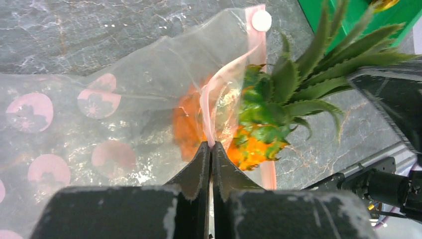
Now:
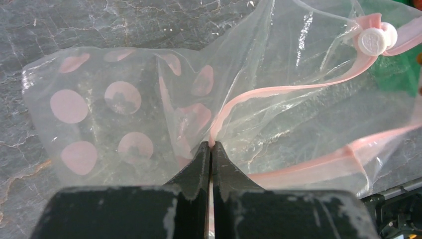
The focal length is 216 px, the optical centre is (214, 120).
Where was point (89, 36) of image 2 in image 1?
[16, 36]
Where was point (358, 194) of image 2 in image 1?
[319, 175]
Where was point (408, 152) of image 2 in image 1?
[364, 130]
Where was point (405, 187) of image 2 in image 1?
[362, 163]
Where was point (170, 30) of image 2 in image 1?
[112, 25]
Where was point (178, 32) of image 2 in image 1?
[122, 27]
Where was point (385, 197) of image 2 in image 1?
[345, 175]
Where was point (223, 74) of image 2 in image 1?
[175, 69]
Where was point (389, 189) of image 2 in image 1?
[348, 167]
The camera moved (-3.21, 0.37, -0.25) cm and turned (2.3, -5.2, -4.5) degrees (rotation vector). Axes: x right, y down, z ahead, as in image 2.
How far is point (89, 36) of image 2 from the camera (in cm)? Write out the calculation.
Same point in image 1: (16, 36)
Lens distortion: small
With the camera's turn undone = (16, 36) rotated by (-2.3, 5.2, 4.5) degrees = (58, 38)
Disparity in x = 58 - 89 = -31 px
Pixels from centre = 58 - 214 = -156 px
Depth = (focal length * move right - pixels from centre * move ahead) / disparity = (216 * (-3.21) - (-156) * (-0.25)) / (-31) = (-693.36 - 39) / (-31) = -732.36 / (-31) = 23.6 cm
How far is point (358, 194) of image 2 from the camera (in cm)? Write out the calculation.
Same point in image 1: (319, 175)
Lens distortion: small
With the camera's turn undone = (319, 175) rotated by (-2.3, 5.2, 4.5) degrees = (341, 197)
Disparity in x = 341 - 358 = -17 px
Pixels from centre = 341 - 214 = 127 px
Depth = (focal length * move right - pixels from centre * move ahead) / disparity = (216 * (-3.21) - 127 * (-0.25)) / (-17) = (-693.36 - (-31.75)) / (-17) = -661.61 / (-17) = 38.9 cm
